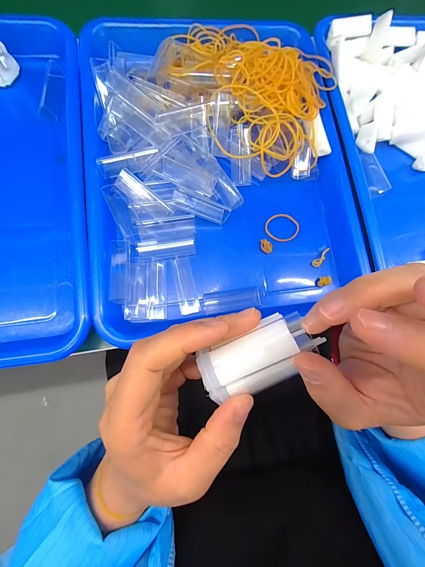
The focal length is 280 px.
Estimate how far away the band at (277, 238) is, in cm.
28.1
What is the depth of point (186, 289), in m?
0.254
